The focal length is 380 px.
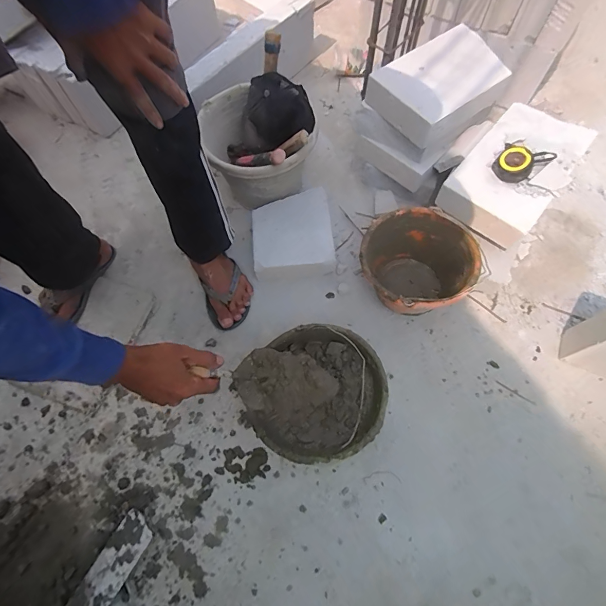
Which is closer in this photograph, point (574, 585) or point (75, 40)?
point (75, 40)

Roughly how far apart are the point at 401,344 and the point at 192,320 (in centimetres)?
50.6

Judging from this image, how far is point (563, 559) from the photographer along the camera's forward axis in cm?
71.5

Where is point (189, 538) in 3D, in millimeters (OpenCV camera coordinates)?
(-219, 449, 758)

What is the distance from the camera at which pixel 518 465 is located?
30.82 inches

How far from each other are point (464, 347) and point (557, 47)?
0.837m

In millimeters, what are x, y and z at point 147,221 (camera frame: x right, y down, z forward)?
(-433, -231, 1033)

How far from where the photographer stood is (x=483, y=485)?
775 mm

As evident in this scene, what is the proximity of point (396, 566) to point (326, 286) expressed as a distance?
0.584 meters

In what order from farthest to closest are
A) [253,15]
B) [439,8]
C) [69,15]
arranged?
1. [253,15]
2. [439,8]
3. [69,15]

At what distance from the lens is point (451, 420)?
82.4 cm

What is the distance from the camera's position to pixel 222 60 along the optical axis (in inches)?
39.13

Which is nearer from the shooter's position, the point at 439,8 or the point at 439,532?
the point at 439,532

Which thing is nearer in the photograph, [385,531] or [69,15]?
[69,15]

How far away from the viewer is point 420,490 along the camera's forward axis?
0.775 m

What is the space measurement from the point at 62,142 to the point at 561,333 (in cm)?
151.3

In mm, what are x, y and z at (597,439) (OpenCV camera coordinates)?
(606, 277, 790)

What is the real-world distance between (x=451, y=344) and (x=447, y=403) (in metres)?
0.137

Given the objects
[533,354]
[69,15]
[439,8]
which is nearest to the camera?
[69,15]

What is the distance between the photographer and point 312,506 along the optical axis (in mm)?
774

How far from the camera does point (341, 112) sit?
1.188 m

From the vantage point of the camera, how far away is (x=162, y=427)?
839 millimetres

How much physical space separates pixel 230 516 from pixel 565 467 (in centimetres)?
67.6
